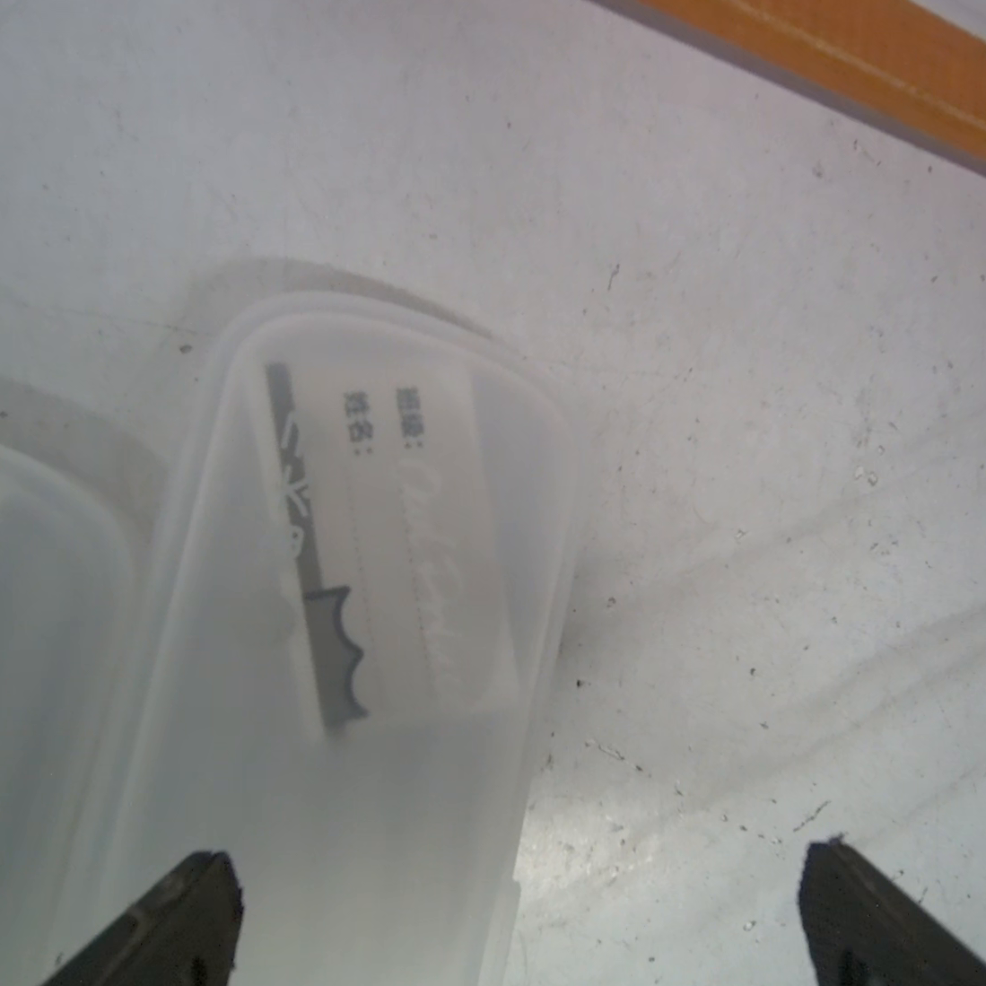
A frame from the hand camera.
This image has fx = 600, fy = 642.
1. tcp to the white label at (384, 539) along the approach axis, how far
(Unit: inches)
1.7 inches
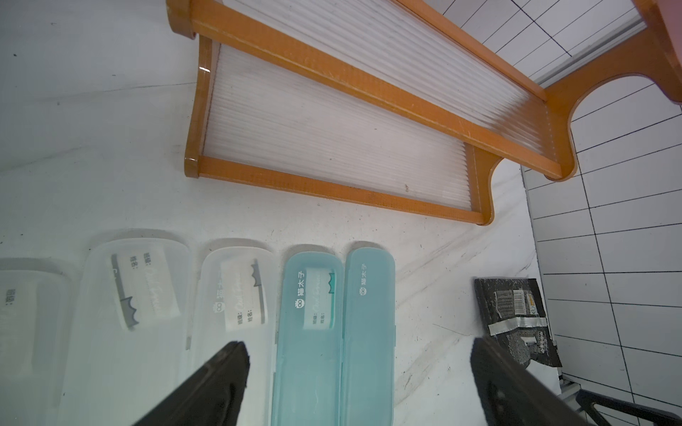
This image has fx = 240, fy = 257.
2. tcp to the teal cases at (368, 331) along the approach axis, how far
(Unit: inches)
6.0 inches
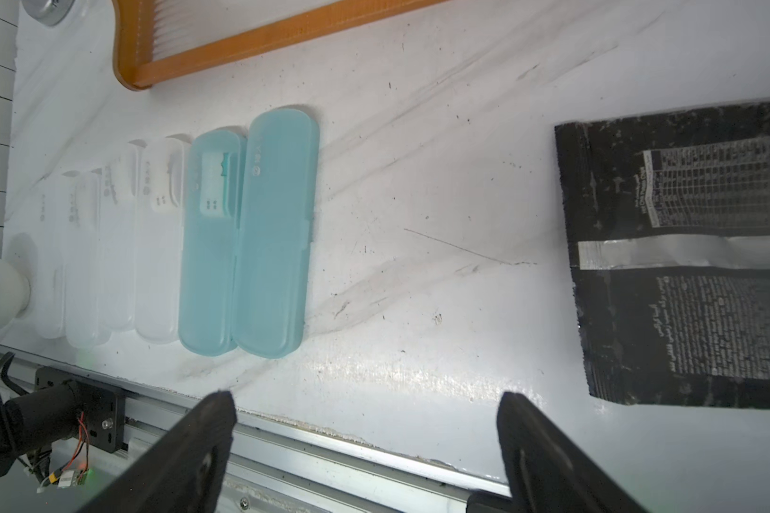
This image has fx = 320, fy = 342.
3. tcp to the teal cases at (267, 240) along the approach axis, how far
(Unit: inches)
7.8 inches
